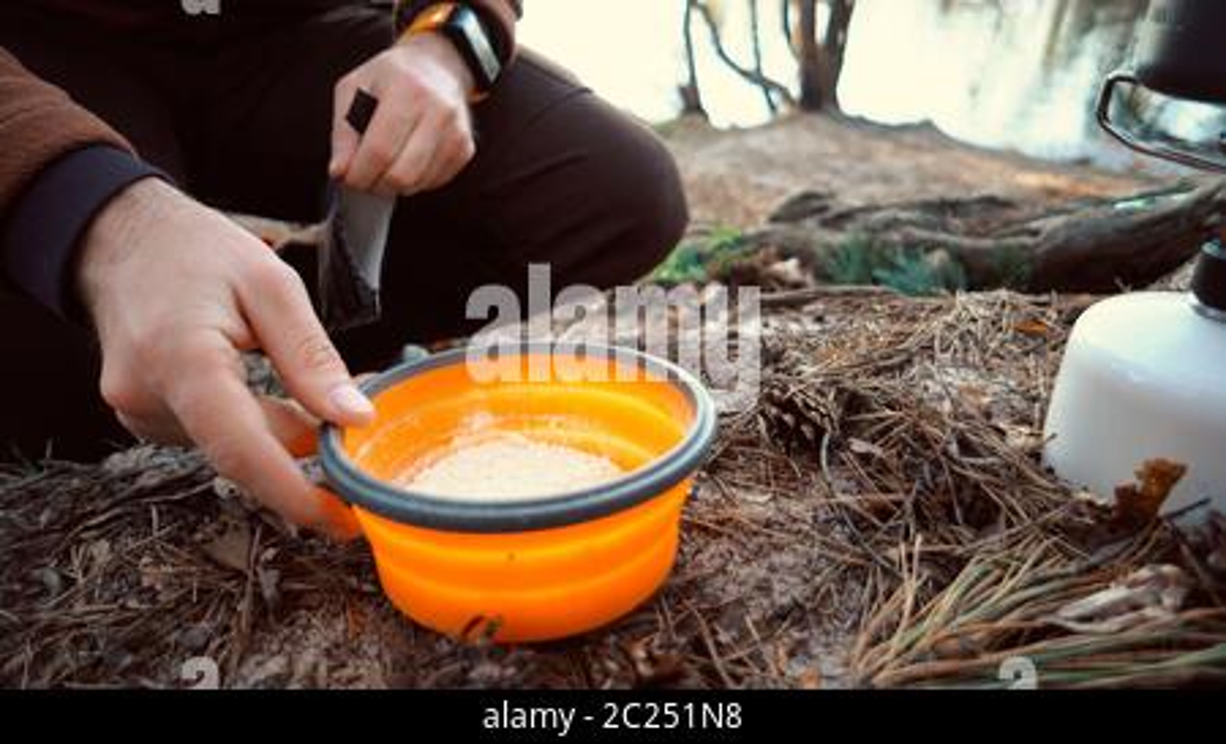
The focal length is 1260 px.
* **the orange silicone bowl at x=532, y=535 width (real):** 13.9 cm
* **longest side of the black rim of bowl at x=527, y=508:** 14.1 cm
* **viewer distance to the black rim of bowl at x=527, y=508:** 44.9 cm
